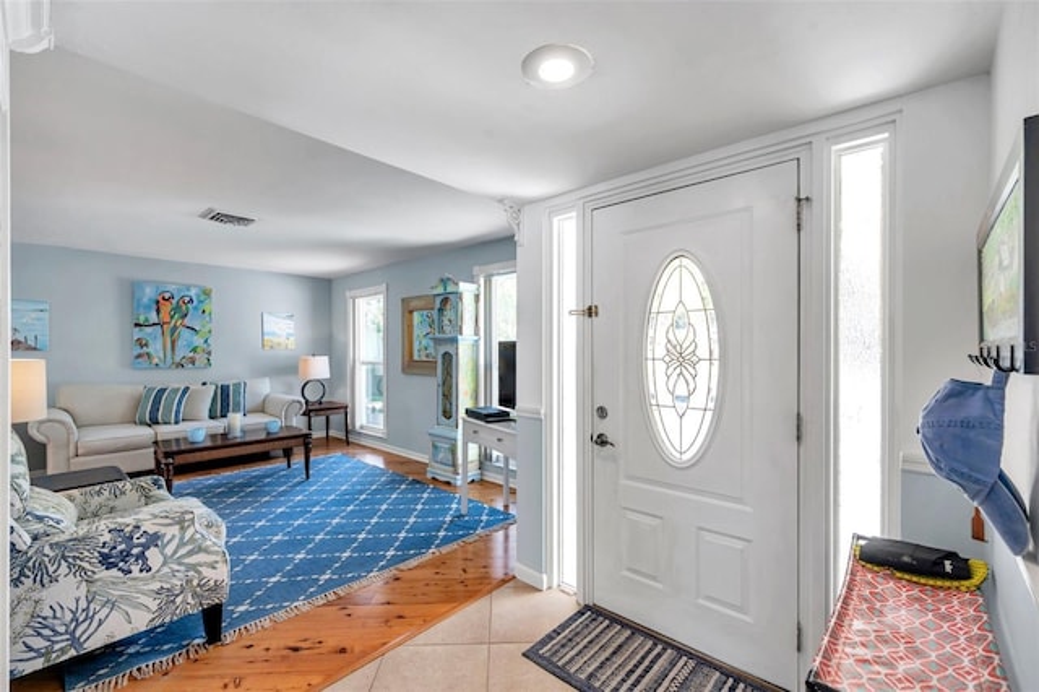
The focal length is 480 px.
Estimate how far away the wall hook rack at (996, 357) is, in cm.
82.7
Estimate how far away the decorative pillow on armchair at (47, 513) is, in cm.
198.6
